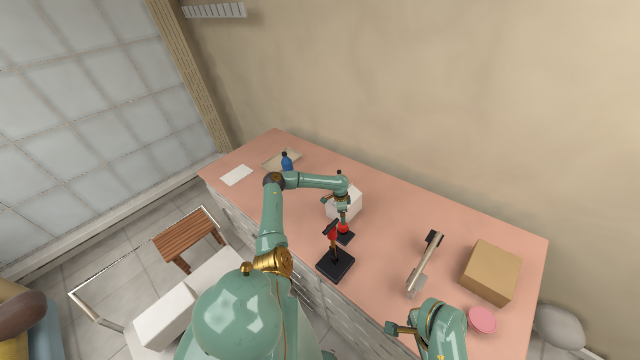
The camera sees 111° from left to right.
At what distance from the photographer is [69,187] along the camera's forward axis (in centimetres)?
221.2

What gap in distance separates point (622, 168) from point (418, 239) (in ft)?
2.720

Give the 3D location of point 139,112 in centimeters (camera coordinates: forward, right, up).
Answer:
(239.3, -192.4, 72.0)

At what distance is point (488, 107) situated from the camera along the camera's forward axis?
1.079 m

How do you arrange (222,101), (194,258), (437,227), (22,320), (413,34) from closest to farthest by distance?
(413,34)
(437,227)
(22,320)
(194,258)
(222,101)

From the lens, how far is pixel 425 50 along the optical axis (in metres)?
1.120

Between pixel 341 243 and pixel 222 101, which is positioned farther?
pixel 222 101

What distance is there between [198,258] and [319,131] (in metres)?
1.813

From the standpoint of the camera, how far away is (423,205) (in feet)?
4.468

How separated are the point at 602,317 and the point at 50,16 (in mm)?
4268

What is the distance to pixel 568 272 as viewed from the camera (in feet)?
4.144

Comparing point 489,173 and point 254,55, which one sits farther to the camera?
point 254,55

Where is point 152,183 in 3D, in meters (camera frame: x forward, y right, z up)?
(2.757, -2.057, -0.043)

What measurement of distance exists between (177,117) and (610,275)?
373.4cm

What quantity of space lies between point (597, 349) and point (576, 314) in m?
0.301

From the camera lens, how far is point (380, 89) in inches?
55.14

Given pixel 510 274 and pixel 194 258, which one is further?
pixel 194 258

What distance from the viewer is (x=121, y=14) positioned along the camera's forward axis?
2.025 meters

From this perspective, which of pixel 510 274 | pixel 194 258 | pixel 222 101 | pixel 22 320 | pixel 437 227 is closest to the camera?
pixel 510 274

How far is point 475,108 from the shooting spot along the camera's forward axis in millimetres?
1117

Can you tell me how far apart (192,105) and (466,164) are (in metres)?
2.934

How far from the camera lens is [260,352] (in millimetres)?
357

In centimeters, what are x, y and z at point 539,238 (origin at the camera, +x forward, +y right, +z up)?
(113.4, 110.8, -29.5)
